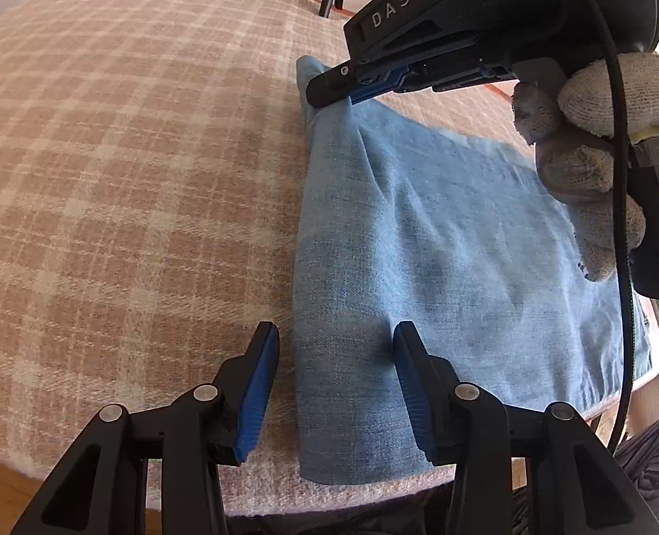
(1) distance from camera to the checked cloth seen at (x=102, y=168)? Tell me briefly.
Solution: Around 133 mm.
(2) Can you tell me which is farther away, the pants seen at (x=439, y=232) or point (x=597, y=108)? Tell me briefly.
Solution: Probably the pants seen at (x=439, y=232).
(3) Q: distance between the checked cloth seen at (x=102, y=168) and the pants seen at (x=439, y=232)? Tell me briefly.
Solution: Straight line: 191 mm.
